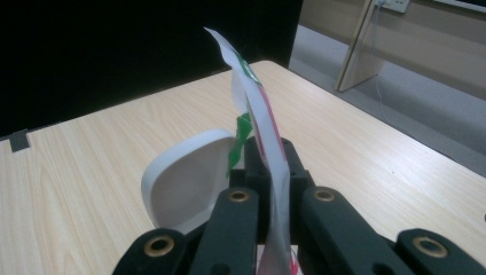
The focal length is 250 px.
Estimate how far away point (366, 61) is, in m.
1.815
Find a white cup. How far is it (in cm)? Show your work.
Location: (189, 172)
Endpoints: (148, 211), (227, 158)
Apparent size = sqrt((227 - 148)**2 + (211 - 158)**2) = 95 px
Actual size ~ 6.0 cm
Distance = focal length * actual size / apparent size = 250 * 6.0 / 95 = 15.8 cm
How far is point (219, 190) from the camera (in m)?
0.195
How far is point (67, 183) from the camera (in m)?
0.327
